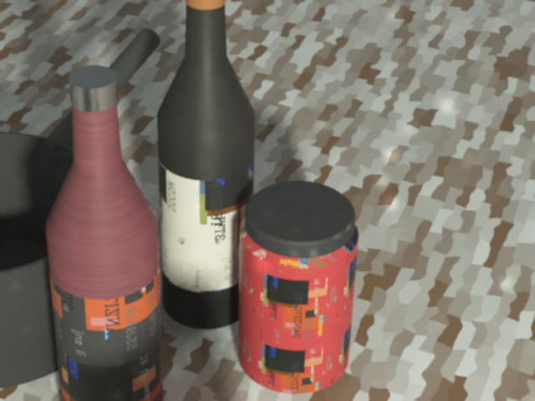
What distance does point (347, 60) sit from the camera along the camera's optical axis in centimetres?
146.3

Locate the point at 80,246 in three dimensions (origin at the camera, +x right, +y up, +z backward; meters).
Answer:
(-0.123, -0.030, -0.856)

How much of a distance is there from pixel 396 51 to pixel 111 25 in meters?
0.33

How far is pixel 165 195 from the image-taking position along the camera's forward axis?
3.360ft

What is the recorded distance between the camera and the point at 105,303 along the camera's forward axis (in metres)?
0.88

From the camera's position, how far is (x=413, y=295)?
112.5cm

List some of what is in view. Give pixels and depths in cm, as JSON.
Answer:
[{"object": "jar", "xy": [297, 286], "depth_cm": 95.1}]

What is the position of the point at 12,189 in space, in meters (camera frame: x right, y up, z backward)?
(-0.224, 0.010, -1.140)

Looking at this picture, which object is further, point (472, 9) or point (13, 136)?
point (472, 9)

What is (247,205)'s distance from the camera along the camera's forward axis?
38.24 inches

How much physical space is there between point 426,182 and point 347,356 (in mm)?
291

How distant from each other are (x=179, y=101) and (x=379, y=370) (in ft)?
0.89

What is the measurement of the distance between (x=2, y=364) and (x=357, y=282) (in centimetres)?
31.8

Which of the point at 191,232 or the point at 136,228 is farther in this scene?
the point at 191,232

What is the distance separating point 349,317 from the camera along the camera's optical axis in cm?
100.3

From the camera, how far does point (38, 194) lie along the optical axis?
113.8 centimetres

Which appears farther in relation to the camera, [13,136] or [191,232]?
[13,136]

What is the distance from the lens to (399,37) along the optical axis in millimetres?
1512
